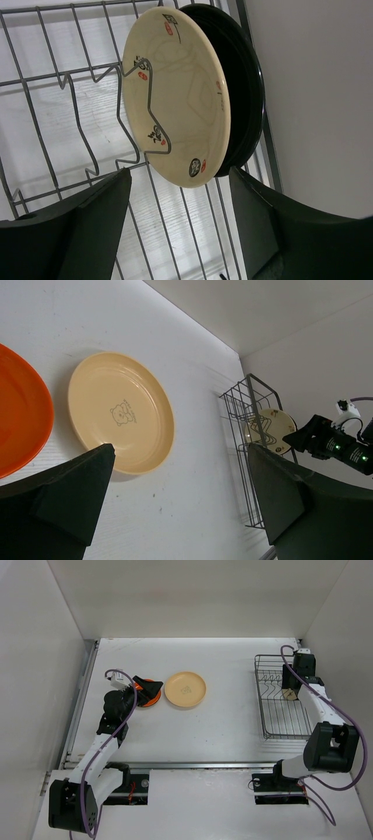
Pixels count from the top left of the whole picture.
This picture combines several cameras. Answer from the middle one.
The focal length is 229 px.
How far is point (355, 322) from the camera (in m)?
0.742
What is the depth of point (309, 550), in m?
0.077
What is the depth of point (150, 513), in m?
0.359
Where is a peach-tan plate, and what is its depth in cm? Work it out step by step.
Pixel: (119, 411)
Edges: (72, 375), (170, 448)
Apparent span = √((170 - 72)² + (448 - 375)²) = 122 px
Real span ≈ 19.3 cm
Distance from the camera = focal length × real span / apparent span = 229 × 19.3 / 122 = 36.2 cm
